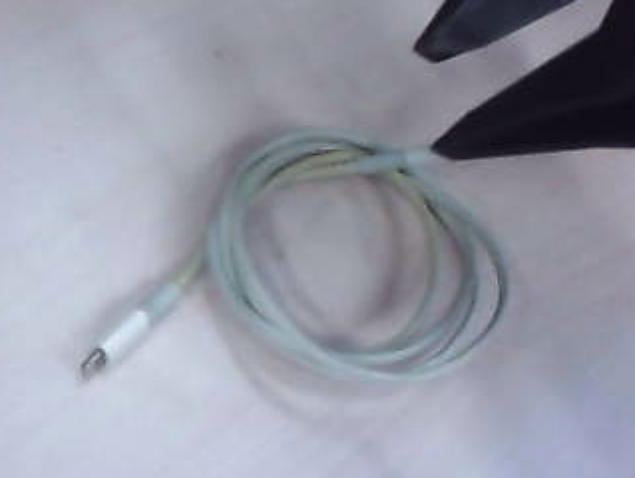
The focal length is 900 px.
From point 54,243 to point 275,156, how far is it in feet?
0.227

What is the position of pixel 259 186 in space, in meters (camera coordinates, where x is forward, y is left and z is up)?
(0.259, 0.016, 0.015)

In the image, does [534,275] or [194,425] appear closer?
[194,425]

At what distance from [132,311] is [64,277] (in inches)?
0.75

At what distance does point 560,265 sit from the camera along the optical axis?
294 millimetres

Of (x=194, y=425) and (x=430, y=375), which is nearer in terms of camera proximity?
(x=194, y=425)

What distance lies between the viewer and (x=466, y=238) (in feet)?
0.929

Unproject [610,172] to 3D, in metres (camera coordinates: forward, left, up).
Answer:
(0.315, -0.099, 0.022)

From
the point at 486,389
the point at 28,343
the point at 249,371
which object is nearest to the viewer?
the point at 28,343

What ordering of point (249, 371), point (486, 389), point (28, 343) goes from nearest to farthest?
1. point (28, 343)
2. point (249, 371)
3. point (486, 389)

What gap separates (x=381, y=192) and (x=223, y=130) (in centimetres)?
5.1

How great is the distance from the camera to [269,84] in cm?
27.2

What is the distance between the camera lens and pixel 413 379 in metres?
0.249

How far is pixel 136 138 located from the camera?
0.249 m

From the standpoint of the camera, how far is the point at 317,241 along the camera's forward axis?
0.262 meters

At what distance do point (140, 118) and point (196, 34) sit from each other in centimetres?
3.3

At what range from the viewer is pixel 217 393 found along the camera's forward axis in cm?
23.5

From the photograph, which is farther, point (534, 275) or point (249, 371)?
point (534, 275)

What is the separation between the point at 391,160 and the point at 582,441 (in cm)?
10.4

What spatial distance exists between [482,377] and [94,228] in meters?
0.121

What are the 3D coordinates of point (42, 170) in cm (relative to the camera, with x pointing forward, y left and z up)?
(23.6, 7.1, 1.8)

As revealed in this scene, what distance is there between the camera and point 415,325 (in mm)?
266

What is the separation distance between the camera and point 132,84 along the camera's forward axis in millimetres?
254
